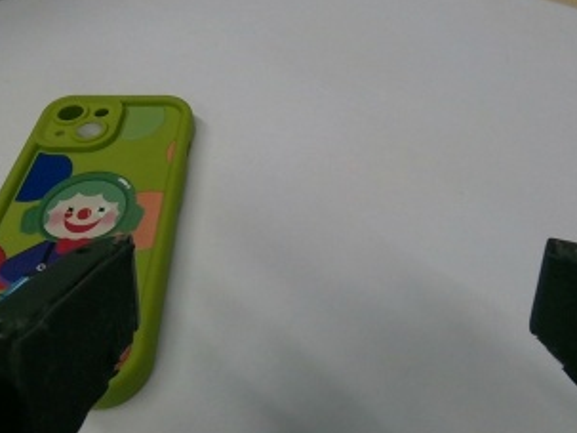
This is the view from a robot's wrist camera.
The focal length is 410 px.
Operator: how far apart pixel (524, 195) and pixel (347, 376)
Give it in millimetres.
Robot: I'd say 122 millimetres.
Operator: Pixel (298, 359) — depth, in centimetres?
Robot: It's 14.5 centimetres away.
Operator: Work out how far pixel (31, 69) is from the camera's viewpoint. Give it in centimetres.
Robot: Its depth is about 25.2 centimetres.
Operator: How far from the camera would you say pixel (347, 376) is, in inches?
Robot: Pixel (347, 376) sits about 5.6 inches away.
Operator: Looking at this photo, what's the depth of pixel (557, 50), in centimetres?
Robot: Roughly 26.8 centimetres from the viewpoint.
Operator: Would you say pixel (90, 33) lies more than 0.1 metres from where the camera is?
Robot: yep
